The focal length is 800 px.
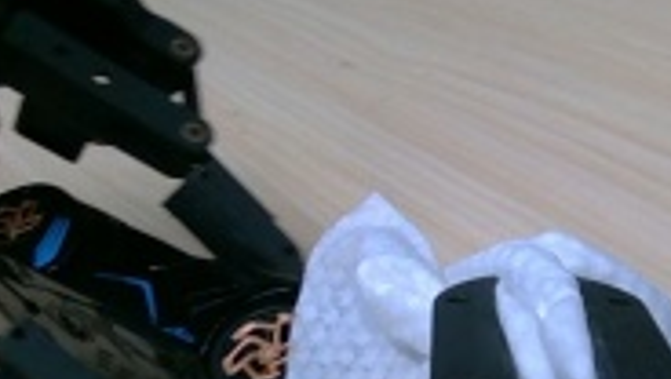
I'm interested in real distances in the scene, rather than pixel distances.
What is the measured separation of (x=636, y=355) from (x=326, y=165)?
9.63 inches

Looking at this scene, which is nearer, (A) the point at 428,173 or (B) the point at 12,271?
(B) the point at 12,271

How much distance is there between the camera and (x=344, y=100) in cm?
36.2

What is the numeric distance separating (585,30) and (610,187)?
0.126m

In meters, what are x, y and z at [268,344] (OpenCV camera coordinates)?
(-0.014, 0.032, 0.165)

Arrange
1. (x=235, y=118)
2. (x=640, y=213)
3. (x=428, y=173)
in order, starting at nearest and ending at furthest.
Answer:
(x=640, y=213), (x=428, y=173), (x=235, y=118)

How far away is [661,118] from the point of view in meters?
0.294

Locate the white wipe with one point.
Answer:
(384, 322)

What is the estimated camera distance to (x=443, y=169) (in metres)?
0.299

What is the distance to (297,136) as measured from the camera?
34.4 centimetres

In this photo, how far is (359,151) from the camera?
0.323 meters

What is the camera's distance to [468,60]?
367 mm

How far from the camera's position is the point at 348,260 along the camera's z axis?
0.377ft

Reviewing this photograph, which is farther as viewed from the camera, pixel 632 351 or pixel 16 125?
pixel 16 125

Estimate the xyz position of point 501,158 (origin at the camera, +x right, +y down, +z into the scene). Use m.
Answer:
(0.063, -0.012, 0.297)

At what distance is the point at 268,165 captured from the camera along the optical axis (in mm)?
329

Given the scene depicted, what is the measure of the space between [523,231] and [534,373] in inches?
7.13

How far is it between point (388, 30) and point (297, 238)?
0.166 m
